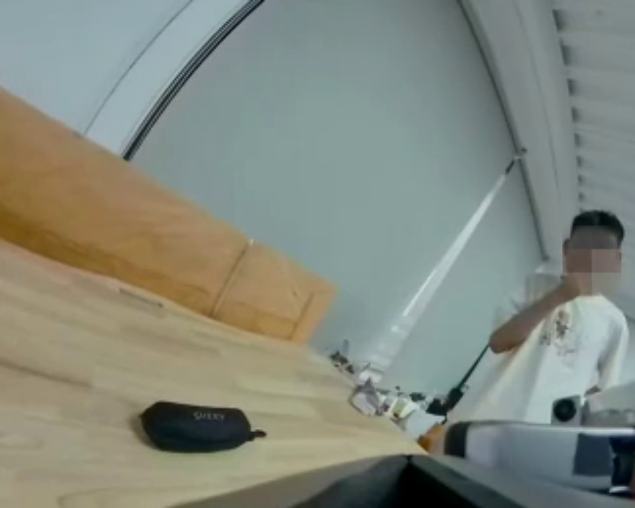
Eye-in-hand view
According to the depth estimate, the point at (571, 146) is 175.8 centimetres from the camera.
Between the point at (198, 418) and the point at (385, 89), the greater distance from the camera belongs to the point at (385, 89).
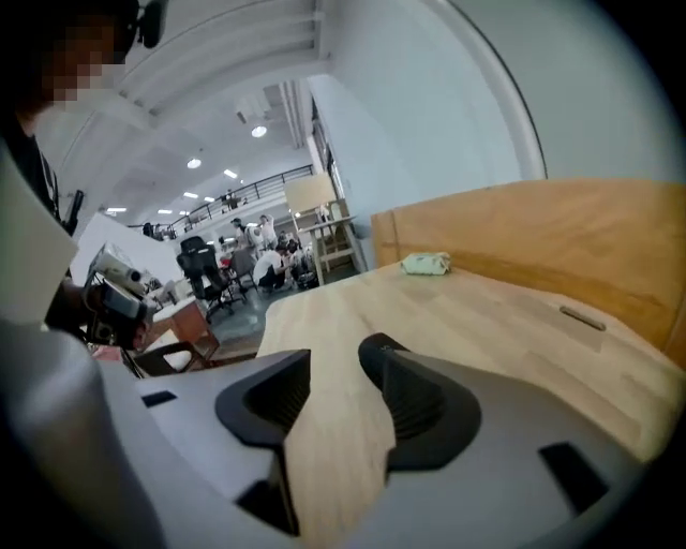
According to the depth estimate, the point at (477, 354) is 20.0 centimetres from the camera.
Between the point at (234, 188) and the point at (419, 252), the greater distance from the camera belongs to the point at (234, 188).
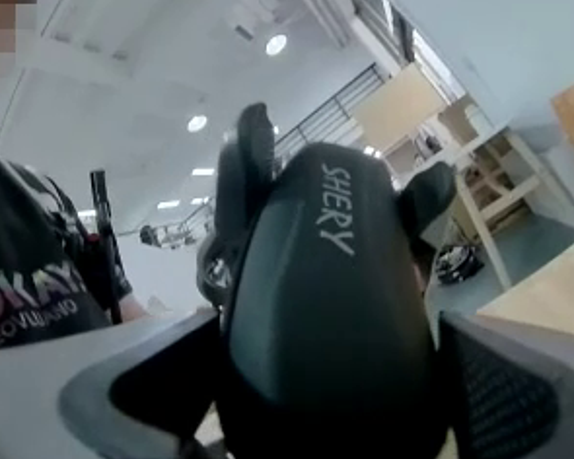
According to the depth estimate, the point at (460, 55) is 159.6 centimetres from the camera.
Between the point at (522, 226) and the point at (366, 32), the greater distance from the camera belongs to the point at (366, 32).
